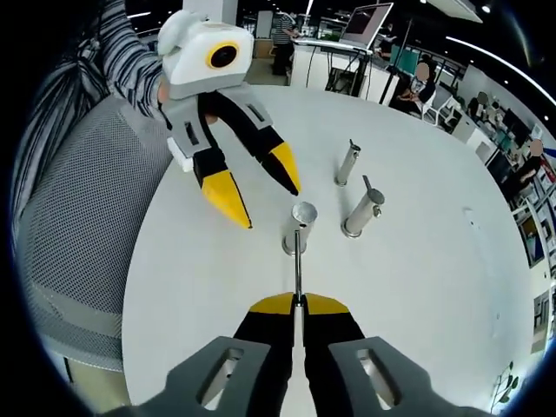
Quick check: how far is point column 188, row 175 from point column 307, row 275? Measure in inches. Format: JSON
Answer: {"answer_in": 8.1}
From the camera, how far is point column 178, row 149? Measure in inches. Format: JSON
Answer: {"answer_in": 4.4}
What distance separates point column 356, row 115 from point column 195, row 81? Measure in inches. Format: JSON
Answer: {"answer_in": 15.9}
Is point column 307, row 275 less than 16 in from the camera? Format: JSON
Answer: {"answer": true}
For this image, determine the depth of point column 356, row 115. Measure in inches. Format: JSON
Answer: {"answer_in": 15.6}
